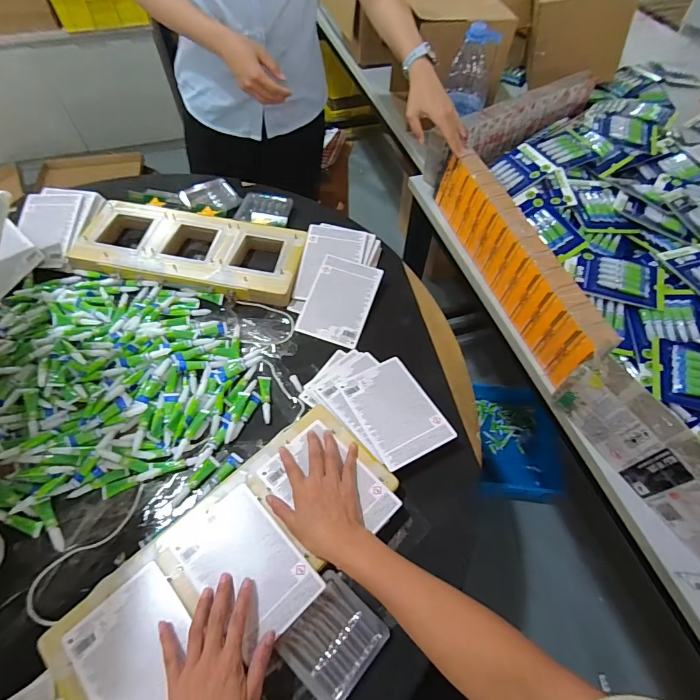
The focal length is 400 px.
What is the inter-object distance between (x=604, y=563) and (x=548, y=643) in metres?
0.287

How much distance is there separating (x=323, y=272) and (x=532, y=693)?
0.645m

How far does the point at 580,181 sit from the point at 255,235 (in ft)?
2.312

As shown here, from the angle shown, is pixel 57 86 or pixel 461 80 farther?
pixel 57 86

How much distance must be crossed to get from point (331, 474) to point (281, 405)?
16.5cm

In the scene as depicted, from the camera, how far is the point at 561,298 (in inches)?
24.53

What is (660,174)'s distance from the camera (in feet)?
3.057

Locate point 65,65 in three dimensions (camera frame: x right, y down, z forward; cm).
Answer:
(-133.2, -132.9, 193.1)

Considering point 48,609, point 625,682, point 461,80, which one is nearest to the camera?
point 48,609

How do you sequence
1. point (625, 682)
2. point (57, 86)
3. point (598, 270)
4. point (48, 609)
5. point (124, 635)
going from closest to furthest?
point (124, 635) < point (48, 609) < point (598, 270) < point (625, 682) < point (57, 86)

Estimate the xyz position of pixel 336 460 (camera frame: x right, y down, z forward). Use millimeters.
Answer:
(-19, 151, 548)

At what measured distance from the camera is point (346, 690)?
1.461 feet

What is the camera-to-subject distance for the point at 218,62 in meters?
0.837

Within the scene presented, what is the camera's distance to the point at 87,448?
0.576 m

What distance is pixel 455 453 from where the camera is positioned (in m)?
0.604

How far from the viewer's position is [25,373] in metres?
0.638

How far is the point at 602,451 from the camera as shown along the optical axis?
59.8 centimetres

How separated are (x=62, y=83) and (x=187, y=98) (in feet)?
5.416

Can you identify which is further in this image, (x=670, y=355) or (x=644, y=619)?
(x=644, y=619)

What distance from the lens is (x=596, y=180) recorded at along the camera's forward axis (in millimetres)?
896

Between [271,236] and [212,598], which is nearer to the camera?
[212,598]

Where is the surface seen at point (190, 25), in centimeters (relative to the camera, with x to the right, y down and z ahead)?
(-30.8, -62.3, 79.6)

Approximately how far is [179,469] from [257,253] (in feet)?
1.437
